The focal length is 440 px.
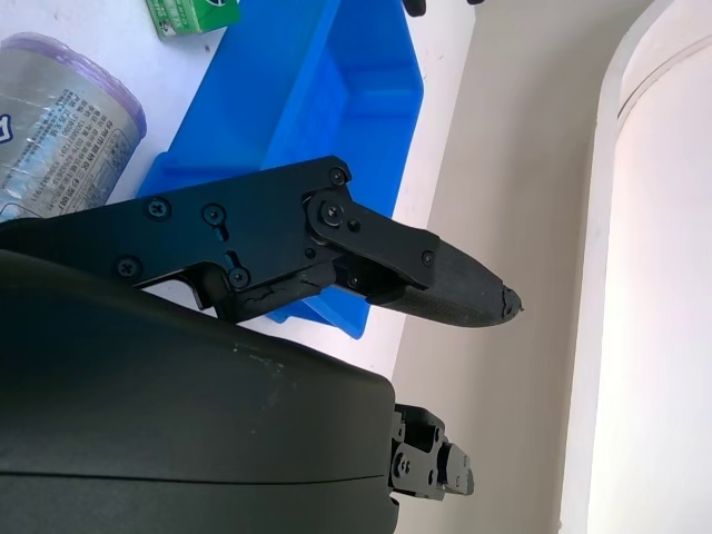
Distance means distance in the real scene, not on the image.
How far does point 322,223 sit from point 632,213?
0.74 metres

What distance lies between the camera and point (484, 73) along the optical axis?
31.20 inches

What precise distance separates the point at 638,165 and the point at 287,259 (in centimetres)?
78.7

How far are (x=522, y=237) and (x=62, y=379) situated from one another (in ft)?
2.41

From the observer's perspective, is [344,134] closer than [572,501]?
Yes

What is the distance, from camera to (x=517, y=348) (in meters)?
0.68

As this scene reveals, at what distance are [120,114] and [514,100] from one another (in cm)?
74.8

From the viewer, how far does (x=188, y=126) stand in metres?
0.23

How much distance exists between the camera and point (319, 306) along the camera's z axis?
28.2 cm

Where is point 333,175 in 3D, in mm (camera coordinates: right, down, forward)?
(-7, -20, 93)

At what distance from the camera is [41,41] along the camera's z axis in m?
0.14

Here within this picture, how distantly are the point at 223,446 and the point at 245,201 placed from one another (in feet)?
0.14

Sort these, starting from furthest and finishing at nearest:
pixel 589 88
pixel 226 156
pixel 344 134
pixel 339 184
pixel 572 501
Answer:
pixel 589 88 > pixel 572 501 > pixel 344 134 > pixel 226 156 > pixel 339 184

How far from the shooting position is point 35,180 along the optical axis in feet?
0.44

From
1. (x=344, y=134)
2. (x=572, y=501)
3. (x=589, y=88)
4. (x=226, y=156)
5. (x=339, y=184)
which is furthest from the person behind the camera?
(x=589, y=88)

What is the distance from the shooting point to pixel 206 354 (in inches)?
2.36

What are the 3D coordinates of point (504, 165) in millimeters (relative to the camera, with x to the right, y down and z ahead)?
(240, -178, 754)

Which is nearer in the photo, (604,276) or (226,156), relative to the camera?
(226,156)

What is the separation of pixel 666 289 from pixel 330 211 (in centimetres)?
73.6

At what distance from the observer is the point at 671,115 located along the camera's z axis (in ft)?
2.31

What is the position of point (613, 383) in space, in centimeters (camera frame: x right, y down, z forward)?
(36.2, 16.8, 63.3)

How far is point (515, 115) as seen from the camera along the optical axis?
2.514ft

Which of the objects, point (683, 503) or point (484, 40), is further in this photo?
point (484, 40)
